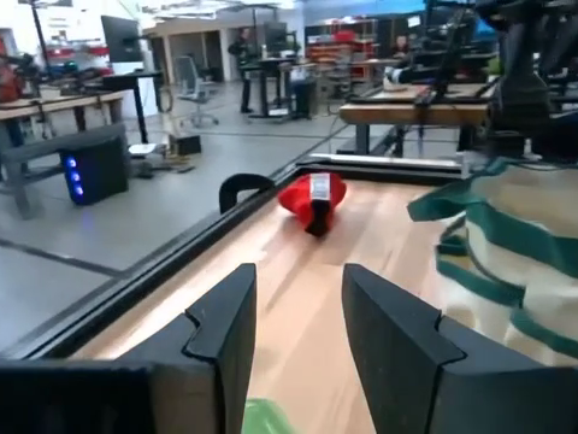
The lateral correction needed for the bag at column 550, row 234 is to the right.
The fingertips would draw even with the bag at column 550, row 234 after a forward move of 9 centimeters.
